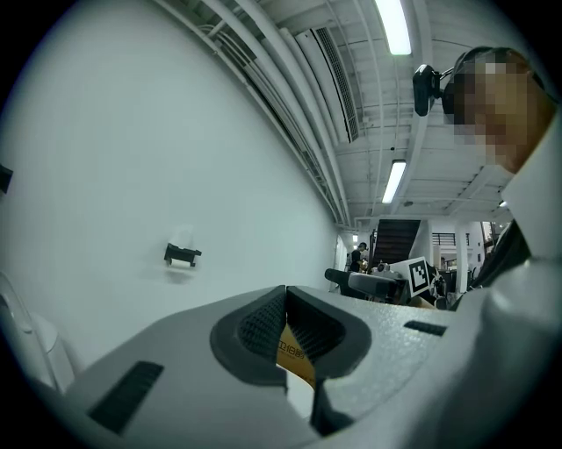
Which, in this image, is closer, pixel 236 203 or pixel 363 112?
pixel 236 203

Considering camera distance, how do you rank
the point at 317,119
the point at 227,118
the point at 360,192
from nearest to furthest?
the point at 227,118, the point at 317,119, the point at 360,192

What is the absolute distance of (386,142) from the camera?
139.1 cm

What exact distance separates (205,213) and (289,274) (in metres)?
1.29

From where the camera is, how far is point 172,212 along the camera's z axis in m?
0.58

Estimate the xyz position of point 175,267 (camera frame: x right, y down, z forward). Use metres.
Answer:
(-0.554, 0.232, 0.556)

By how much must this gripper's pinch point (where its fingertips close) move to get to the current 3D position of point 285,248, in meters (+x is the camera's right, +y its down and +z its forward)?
(0.032, 0.253, 1.453)

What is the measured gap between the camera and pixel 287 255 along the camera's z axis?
1611mm

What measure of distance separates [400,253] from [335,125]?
14.083 ft

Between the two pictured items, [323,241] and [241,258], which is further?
[323,241]

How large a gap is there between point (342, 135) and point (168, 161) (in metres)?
1.67

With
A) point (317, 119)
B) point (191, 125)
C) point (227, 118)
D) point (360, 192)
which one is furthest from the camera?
point (360, 192)

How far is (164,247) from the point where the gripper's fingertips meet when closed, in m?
0.75

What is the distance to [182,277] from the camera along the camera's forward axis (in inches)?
24.07

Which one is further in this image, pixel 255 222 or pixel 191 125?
pixel 255 222

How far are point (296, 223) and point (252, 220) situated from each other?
31.84 inches

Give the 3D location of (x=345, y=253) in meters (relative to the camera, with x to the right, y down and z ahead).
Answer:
(2.582, 1.230, 5.064)

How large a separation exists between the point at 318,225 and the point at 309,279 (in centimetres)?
104.0

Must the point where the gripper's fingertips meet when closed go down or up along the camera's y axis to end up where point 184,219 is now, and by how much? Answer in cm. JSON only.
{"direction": "up", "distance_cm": 7.3}

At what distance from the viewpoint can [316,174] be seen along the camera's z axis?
2077 mm

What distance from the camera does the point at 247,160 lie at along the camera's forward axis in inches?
40.18

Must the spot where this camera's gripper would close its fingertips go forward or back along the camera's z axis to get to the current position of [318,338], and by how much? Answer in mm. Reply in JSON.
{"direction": "back", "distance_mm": 39}

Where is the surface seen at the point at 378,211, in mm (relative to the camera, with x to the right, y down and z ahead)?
(2524, -301, 3059)

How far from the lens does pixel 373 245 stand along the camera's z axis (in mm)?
4238

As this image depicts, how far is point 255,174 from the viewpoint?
1115mm

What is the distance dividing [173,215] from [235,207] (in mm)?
438

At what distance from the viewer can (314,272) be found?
252.5 cm
